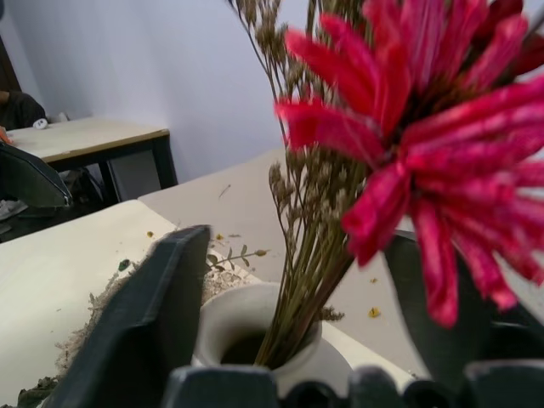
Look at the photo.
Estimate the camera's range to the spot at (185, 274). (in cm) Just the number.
7.7
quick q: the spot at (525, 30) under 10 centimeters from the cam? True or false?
True
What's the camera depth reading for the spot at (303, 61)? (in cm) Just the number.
7.8
